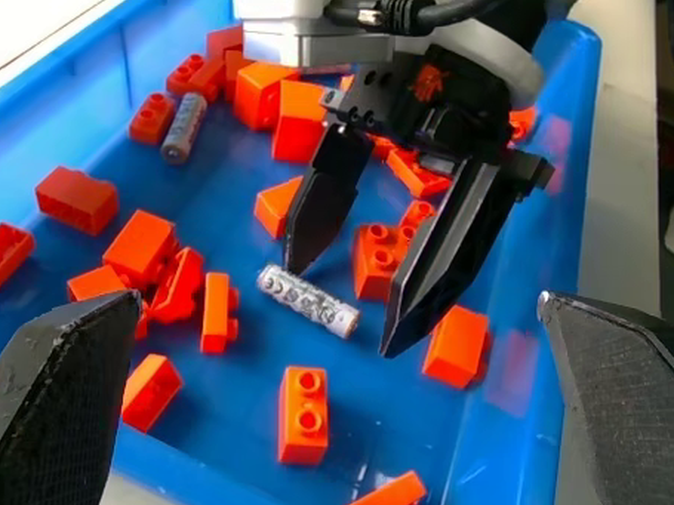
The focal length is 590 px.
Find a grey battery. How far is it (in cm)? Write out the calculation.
Location: (307, 299)
Endpoints: (261, 273), (354, 326)
Size in pixels = √((354 - 261)² + (326 - 273)²) = 107 px
Physical size ≈ 4.4 cm
Distance from the camera = focal length × physical size / size in pixels = 590 × 4.4 / 107 = 24.3 cm
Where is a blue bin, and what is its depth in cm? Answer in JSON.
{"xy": [482, 445], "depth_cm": 19.9}
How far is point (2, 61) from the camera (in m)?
0.30
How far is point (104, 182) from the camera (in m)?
0.26
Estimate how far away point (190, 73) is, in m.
0.33
